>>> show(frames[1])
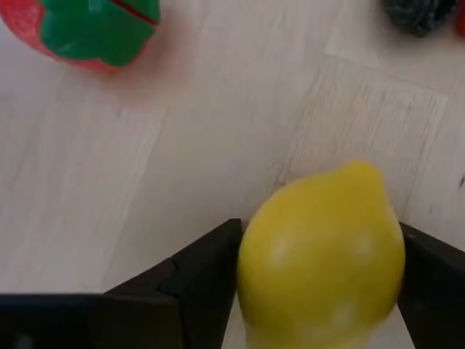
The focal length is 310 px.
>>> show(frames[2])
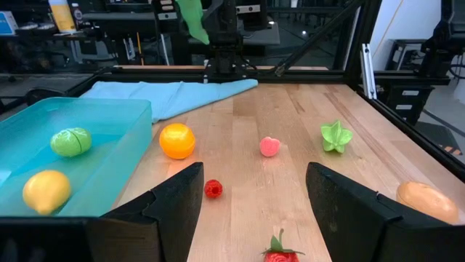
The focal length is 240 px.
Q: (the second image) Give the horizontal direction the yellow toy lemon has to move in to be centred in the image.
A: right
